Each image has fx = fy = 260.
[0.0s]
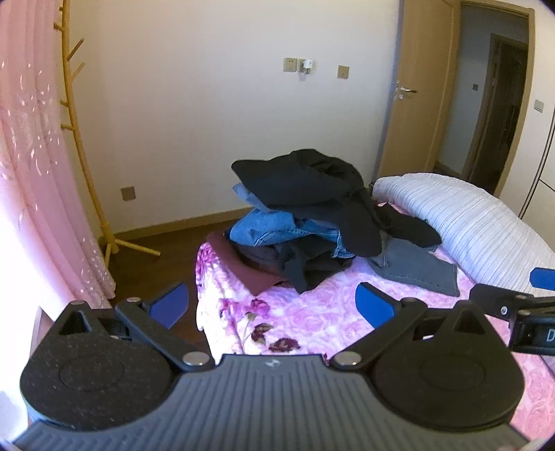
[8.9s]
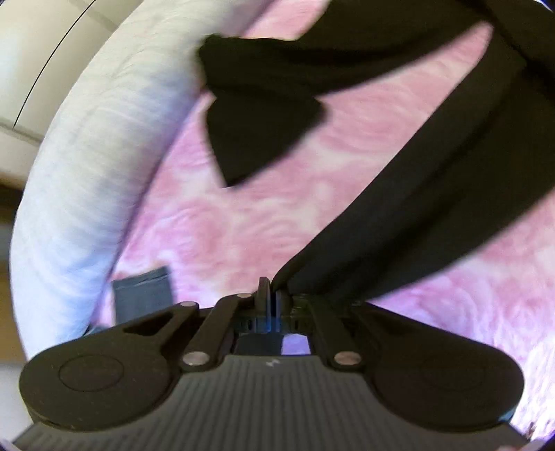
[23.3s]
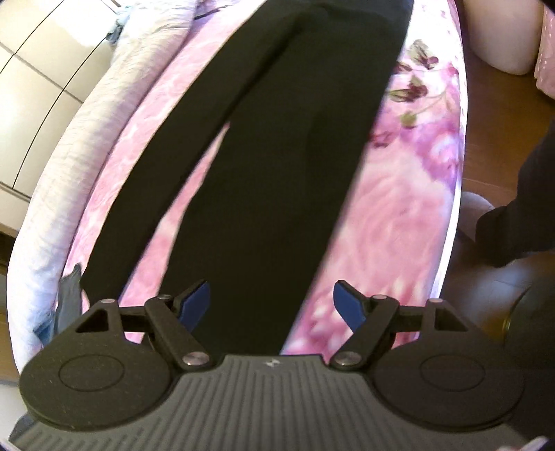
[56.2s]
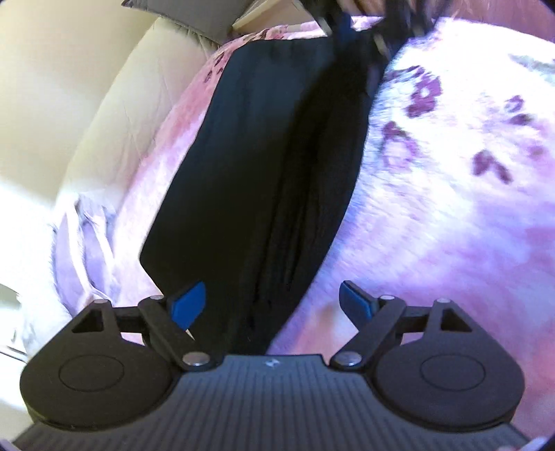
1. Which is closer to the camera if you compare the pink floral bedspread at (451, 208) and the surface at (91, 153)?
The pink floral bedspread at (451, 208)
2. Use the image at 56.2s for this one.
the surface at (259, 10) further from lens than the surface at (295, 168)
Yes
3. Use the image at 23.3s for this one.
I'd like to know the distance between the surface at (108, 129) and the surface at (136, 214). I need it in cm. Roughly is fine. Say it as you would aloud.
Thirty-nine centimetres
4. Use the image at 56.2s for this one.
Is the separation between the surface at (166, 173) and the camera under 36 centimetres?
No
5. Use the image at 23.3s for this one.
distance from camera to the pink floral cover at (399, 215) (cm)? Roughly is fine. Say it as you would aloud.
Twenty-four centimetres
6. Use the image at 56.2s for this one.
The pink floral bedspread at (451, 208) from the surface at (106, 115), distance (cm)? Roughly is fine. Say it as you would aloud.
Ninety-eight centimetres
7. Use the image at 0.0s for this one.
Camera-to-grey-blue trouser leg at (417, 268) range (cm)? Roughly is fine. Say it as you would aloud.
Sixty-nine centimetres
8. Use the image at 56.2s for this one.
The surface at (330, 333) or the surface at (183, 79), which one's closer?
The surface at (330, 333)
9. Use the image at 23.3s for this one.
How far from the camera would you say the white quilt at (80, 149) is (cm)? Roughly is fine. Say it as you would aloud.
Fifty-seven centimetres
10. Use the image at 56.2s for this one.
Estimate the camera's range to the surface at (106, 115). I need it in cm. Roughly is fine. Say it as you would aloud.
Seventy centimetres
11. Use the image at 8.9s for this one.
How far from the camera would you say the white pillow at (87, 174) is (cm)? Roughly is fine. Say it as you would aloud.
Thirty-four centimetres
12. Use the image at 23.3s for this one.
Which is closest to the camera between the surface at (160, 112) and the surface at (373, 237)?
The surface at (373, 237)
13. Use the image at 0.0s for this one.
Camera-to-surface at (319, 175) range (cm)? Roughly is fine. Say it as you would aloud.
Forty-six centimetres
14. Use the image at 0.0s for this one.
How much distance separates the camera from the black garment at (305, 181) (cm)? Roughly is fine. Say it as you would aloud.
Forty-six centimetres
